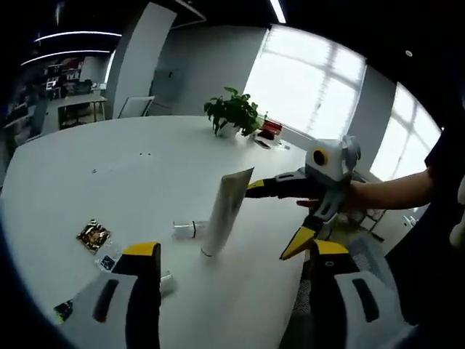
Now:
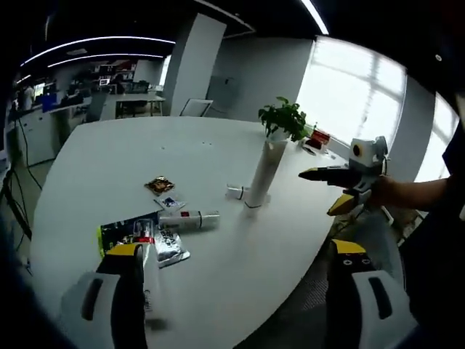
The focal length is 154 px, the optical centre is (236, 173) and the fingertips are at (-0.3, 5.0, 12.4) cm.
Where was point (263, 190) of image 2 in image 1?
[221, 237]
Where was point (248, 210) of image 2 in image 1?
[206, 259]
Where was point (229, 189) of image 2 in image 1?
[177, 227]
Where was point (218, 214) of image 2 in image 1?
[169, 273]
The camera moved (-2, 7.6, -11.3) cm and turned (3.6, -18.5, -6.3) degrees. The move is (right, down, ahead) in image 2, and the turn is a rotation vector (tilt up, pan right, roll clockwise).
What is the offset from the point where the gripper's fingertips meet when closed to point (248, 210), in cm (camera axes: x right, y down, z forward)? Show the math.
Same point in image 1: (206, 259)
Lens distortion: too large to triangulate
Depth: about 34.4 cm
Right of the camera = (x - centre x) * depth / focal length = (248 - 236) * 34.4 / 154 = 2.7 cm
Down from the camera = (y - centre y) * depth / focal length = (210 - 173) * 34.4 / 154 = 8.3 cm
Offset = (right, down, depth) - fingertips = (2.7, 8.3, 34.4) - (-0.3, 5.0, 12.4) = (3.0, 3.3, 22.0) cm
Between the fingers? no
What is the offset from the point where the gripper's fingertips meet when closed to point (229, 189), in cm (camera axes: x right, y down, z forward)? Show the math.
Same point in image 1: (177, 227)
Lens distortion: too large to triangulate
Depth: about 39.3 cm
Right of the camera: about -1.6 cm
Down from the camera: about 4.0 cm
Offset = (right, down, depth) - fingertips = (-1.6, 4.0, 39.3) - (-0.3, 5.0, 12.4) = (-1.3, -1.0, 26.9) cm
Between the fingers? no
